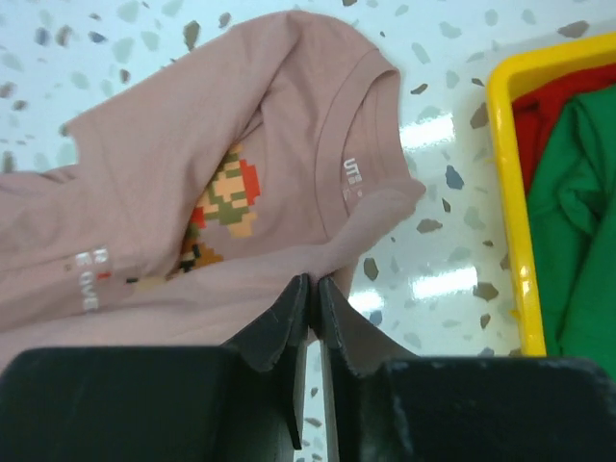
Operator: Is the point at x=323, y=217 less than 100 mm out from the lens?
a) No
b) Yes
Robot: a) No
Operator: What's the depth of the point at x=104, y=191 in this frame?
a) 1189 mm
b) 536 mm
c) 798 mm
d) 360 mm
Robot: d) 360 mm
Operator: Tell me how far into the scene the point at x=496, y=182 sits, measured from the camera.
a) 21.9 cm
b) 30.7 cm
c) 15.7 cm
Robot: b) 30.7 cm
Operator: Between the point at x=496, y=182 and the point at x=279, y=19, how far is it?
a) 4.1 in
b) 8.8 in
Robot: b) 8.8 in
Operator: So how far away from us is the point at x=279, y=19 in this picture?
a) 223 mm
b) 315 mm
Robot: b) 315 mm
